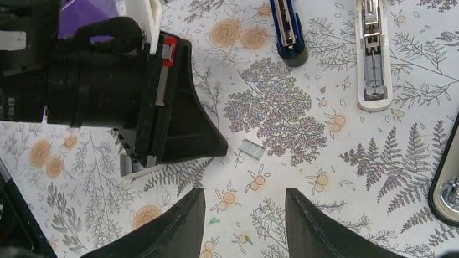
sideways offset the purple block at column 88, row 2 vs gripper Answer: Around 201 millimetres left.
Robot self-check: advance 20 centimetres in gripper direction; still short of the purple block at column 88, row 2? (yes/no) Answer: Yes
